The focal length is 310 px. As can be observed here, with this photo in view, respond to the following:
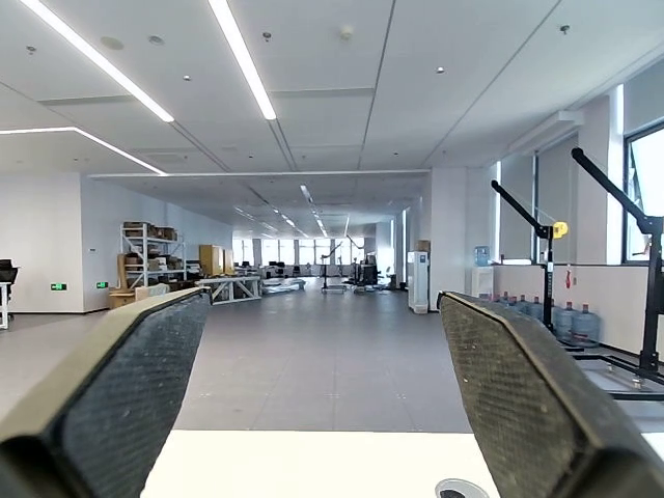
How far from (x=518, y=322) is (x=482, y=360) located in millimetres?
13

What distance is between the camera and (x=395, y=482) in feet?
1.085

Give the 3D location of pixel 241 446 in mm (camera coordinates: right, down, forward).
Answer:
(-111, 214, 388)

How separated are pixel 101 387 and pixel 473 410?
84 millimetres

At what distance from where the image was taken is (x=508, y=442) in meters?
0.068

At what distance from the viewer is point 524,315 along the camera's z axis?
0.234ft

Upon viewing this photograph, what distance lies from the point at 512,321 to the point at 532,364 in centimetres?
1.1

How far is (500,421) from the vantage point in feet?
0.231

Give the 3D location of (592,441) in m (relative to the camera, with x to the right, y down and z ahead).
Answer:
(0.042, 0.027, 0.051)

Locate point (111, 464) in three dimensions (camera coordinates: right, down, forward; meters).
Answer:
(-0.043, 0.038, 0.062)

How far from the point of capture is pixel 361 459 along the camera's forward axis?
14.38 inches

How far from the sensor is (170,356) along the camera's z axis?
0.079m

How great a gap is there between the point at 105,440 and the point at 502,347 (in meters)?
0.082

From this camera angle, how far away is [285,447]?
1.265 ft

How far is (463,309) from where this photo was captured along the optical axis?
8.5 centimetres

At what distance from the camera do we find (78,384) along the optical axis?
55mm

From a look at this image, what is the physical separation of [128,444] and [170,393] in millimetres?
16
